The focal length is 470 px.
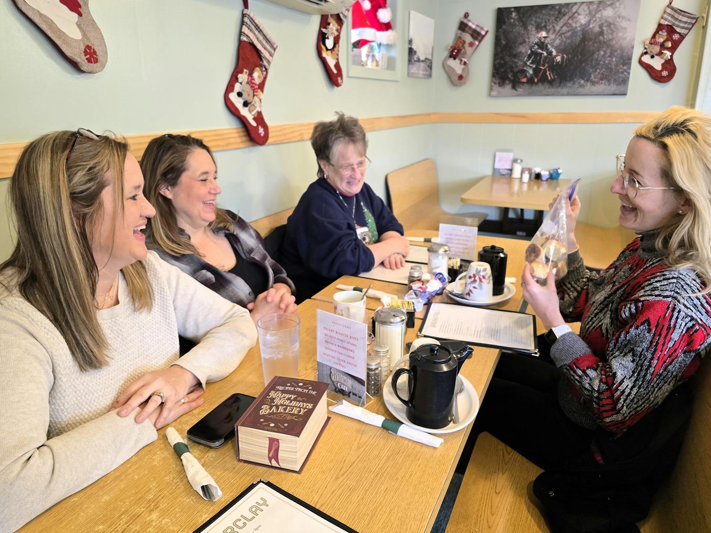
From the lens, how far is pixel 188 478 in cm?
81

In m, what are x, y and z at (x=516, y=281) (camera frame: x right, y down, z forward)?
(0.58, 0.06, 1.73)

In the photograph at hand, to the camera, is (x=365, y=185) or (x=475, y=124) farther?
(x=475, y=124)

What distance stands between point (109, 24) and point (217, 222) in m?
0.73

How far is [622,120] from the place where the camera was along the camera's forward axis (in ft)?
12.8

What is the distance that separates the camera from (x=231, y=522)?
2.38 ft

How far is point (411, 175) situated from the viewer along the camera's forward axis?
396 cm

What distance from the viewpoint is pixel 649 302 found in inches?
40.6

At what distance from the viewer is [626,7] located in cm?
367

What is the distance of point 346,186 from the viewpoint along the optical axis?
84.2 inches

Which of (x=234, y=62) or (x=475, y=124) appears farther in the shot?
(x=475, y=124)

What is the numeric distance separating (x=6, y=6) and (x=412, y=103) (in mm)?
3122

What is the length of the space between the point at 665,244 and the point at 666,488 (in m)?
0.58

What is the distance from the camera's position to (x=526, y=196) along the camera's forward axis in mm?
3441

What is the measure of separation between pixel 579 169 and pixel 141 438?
4207mm

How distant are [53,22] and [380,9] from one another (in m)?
2.55

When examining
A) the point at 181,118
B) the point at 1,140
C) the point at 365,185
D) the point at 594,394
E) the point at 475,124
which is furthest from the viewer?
the point at 475,124

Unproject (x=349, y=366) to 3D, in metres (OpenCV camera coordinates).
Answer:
(-0.01, 0.21, 0.98)

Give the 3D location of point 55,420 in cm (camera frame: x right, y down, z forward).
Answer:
(-59, 30, 93)

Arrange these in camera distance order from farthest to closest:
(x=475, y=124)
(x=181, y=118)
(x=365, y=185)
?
(x=475, y=124) > (x=365, y=185) > (x=181, y=118)

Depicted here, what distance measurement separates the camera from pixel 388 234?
2375mm

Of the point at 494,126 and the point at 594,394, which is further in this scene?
the point at 494,126

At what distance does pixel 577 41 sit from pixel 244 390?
4061mm
